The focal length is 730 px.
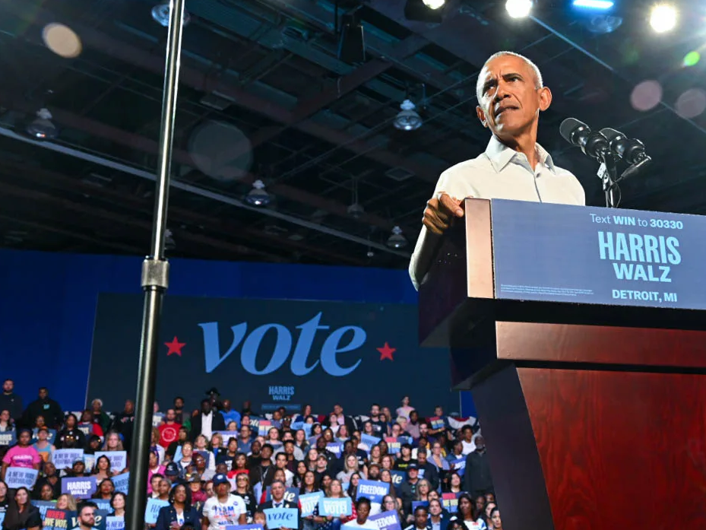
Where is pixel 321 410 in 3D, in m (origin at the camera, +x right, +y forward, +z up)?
(-0.57, 13.71, -2.75)

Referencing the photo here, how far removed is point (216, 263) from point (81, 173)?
3.07m

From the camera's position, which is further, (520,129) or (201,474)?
(201,474)

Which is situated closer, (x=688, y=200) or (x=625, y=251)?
(x=625, y=251)

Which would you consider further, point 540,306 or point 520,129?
point 520,129

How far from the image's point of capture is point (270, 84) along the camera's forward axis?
10.0 meters

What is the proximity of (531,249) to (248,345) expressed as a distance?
12.7 metres

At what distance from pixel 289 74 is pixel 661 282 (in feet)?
29.5

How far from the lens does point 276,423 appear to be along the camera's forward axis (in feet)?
36.4

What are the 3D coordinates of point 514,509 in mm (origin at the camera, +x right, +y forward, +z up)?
(311, 1361, -470)

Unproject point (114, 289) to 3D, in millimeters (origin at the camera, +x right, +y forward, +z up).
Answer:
(-4372, 13829, -461)

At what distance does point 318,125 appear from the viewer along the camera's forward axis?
10.4m

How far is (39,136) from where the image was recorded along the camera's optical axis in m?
9.70

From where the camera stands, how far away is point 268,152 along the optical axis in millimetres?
11731

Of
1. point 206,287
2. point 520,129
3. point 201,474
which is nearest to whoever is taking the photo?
point 520,129

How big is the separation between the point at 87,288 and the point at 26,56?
5435 millimetres

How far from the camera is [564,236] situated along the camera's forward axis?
1.24m

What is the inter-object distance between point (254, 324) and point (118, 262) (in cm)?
280

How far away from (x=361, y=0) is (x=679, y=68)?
374 cm

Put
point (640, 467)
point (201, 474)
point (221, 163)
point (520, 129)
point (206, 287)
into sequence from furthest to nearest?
point (206, 287) → point (221, 163) → point (201, 474) → point (520, 129) → point (640, 467)

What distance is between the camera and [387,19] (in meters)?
8.35

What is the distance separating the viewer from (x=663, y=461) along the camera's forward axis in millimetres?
1267

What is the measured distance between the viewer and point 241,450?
9717mm
